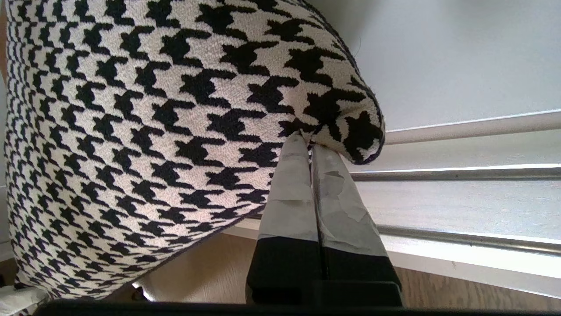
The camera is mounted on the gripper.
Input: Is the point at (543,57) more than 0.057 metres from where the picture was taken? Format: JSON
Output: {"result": true}
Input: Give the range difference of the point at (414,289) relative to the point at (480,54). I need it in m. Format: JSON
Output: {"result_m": 0.122}
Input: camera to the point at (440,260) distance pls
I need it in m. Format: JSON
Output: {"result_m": 0.191}
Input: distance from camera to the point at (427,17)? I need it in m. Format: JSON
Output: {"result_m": 0.153}
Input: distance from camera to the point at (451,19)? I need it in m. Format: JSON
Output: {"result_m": 0.146}
